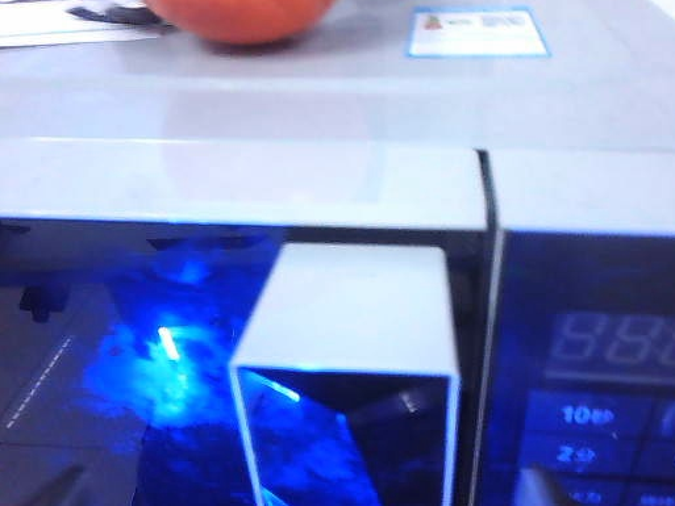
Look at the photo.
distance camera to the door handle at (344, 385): 3.6in.
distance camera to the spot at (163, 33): 8.5in.
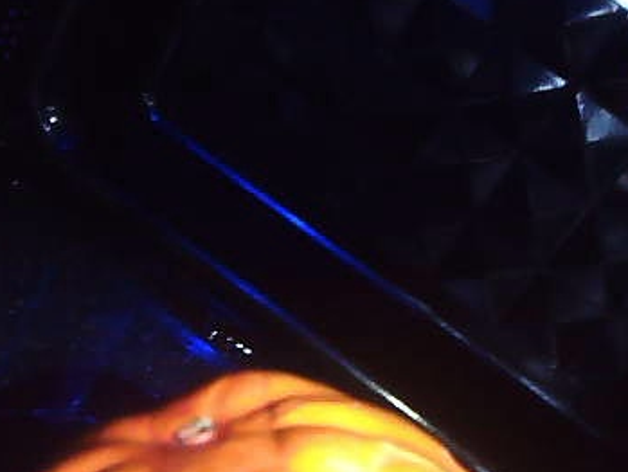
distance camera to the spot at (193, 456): 3.6in.
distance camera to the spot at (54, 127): 10.5in.
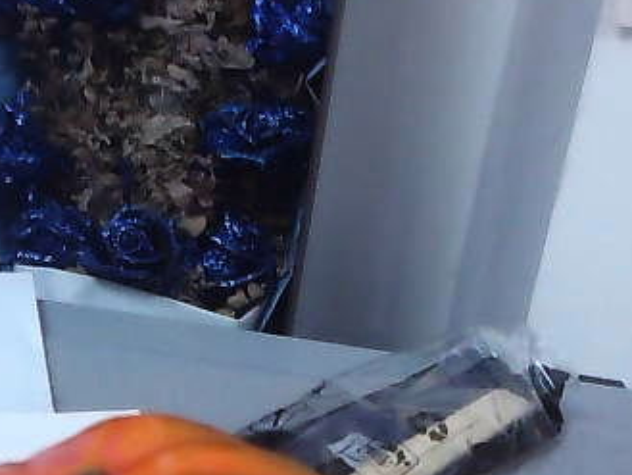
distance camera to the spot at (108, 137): 19.0in.
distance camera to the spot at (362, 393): 10.4in.
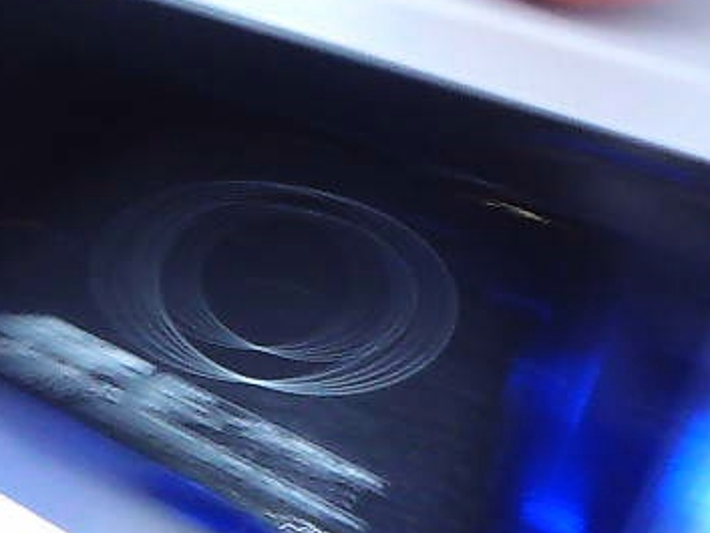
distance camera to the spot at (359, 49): 8.7in.
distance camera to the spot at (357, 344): 17.8in.
